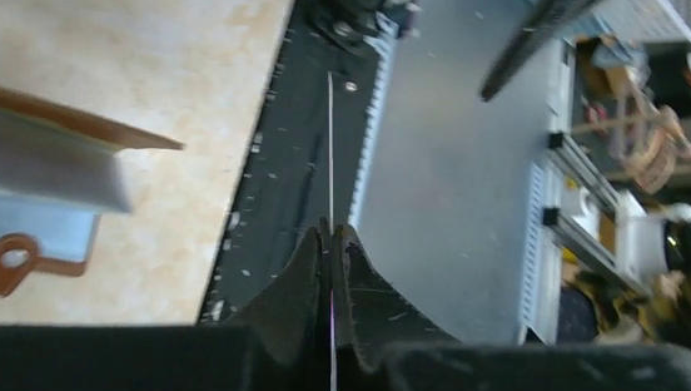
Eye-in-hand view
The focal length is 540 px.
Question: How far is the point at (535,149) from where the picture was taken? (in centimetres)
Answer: Around 80.8 cm.

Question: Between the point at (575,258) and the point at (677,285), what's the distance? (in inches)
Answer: Just about 8.3 in.

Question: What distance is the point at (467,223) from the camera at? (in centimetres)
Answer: Approximately 64.0 cm.

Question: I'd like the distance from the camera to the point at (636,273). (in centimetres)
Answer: The depth is 95.9 cm.

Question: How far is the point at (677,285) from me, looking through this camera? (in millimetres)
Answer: The depth is 972 mm.

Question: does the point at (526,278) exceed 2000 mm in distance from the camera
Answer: no

